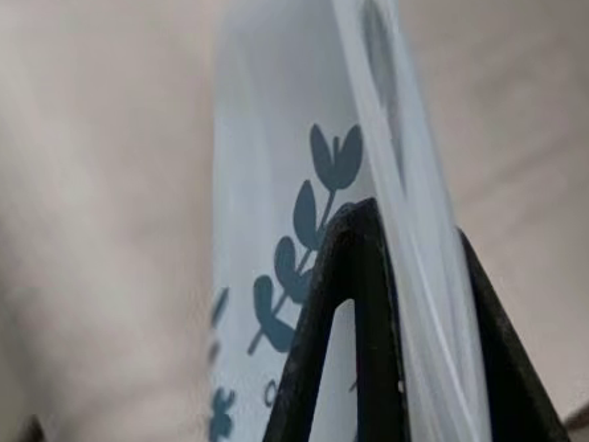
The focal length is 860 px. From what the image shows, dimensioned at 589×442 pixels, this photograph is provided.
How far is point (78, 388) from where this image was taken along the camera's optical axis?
0.264m

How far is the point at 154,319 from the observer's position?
0.866 feet

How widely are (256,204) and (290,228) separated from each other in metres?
0.015

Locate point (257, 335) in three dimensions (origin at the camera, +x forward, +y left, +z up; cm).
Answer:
(16.0, 0.7, -2.2)

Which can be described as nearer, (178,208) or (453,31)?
(178,208)

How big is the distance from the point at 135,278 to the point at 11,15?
96 mm

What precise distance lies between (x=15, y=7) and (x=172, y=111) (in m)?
0.060

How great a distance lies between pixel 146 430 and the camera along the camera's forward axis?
256mm

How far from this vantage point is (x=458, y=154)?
1.109 feet

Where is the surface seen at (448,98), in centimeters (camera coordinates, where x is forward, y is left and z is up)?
(34.6, -6.3, 4.9)

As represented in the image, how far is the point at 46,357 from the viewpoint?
271 mm

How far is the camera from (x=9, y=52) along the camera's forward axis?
0.279m

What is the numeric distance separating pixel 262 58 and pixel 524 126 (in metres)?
0.211

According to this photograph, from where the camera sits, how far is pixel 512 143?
1.157 ft

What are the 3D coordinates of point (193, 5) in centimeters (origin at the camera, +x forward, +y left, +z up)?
(31.2, 3.6, 7.7)

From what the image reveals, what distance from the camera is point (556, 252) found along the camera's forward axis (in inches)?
13.38

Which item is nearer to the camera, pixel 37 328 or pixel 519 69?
pixel 37 328

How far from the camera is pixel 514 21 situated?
1.248ft

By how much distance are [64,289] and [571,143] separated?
0.729 feet

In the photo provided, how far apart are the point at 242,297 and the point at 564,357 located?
19.4cm
